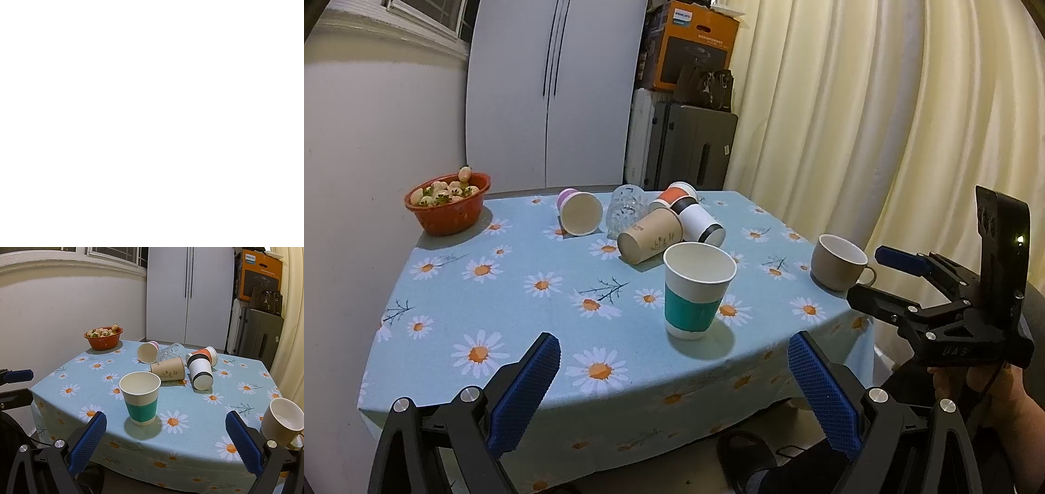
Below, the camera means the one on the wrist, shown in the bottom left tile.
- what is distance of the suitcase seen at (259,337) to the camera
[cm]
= 97.6
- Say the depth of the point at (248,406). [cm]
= 31.3
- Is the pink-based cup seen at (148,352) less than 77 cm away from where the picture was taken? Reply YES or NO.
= YES
